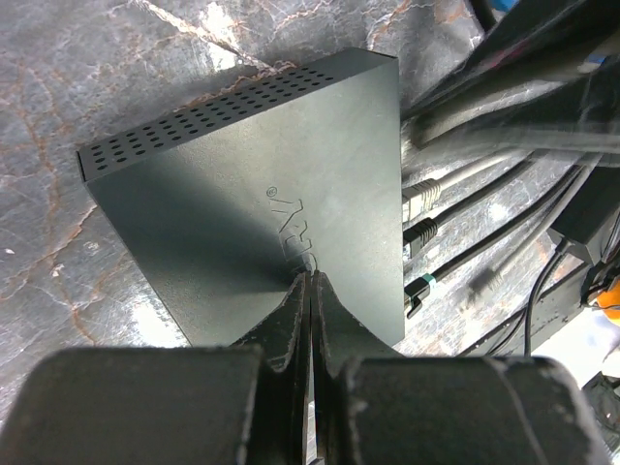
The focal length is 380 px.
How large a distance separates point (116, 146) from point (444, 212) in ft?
0.558

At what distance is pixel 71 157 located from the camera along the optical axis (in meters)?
0.110

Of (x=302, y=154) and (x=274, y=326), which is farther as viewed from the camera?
(x=302, y=154)

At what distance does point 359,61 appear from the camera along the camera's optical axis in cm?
12.1

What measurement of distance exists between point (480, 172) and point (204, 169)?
0.176 m

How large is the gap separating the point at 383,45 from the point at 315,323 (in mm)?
110

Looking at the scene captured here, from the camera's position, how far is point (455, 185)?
217 millimetres

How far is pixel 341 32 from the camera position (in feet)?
0.440

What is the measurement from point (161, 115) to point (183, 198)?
0.103 feet

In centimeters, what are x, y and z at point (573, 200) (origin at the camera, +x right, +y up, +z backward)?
(20.2, 2.7, -29.5)

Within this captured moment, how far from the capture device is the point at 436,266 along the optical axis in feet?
0.829

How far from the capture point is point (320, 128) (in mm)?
117

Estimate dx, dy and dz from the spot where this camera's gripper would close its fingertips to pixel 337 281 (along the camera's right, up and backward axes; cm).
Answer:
(1.1, -0.2, -1.2)

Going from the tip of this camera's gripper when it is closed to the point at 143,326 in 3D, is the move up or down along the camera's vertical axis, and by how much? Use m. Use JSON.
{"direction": "down", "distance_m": 0.019}

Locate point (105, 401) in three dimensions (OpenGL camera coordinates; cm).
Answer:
(-1.7, -1.4, -3.1)

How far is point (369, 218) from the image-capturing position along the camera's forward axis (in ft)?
0.494

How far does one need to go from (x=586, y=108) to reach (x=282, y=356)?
9.7 cm

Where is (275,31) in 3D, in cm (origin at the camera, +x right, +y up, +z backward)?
(-1.3, 6.6, -12.2)

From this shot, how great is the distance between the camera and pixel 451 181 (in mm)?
198

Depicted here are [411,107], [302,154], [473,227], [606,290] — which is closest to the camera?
[302,154]

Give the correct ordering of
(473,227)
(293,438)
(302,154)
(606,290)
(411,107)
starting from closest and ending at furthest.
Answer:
(293,438), (302,154), (411,107), (473,227), (606,290)

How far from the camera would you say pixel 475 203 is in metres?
0.228

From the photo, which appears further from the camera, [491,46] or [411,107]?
[411,107]

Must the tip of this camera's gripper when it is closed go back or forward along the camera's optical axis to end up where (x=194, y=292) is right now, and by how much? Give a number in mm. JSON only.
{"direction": "back", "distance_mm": 25}

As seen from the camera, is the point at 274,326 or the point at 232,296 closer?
the point at 274,326

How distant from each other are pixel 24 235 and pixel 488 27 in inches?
7.66

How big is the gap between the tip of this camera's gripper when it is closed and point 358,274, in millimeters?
27
